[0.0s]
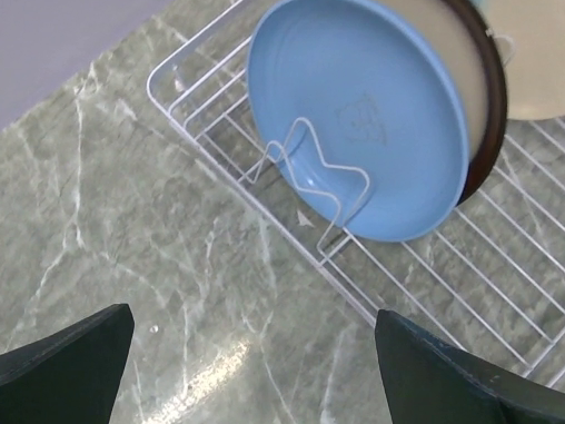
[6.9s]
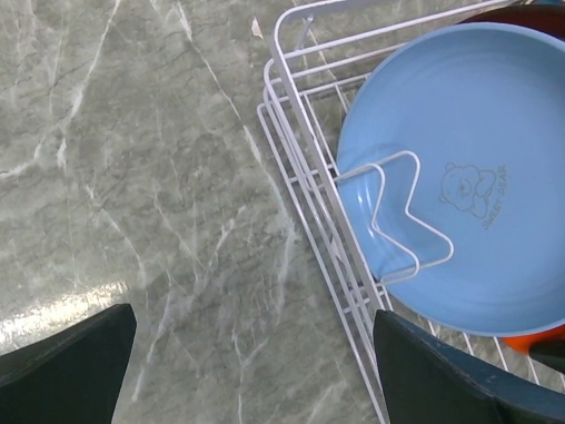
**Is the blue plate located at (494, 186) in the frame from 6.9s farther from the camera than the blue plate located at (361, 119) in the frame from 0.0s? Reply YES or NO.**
NO

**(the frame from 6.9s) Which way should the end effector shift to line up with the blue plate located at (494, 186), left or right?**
Right

